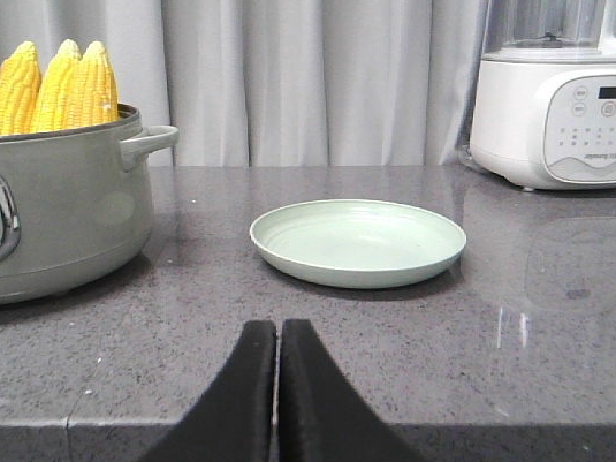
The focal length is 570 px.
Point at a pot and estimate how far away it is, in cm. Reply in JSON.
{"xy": [22, 217], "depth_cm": 40.5}
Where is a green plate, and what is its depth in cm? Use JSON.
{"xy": [357, 243], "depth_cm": 55.9}
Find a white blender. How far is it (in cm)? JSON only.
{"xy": [560, 122], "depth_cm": 69.0}
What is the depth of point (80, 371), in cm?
36.7
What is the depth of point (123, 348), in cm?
39.2
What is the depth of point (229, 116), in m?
0.90
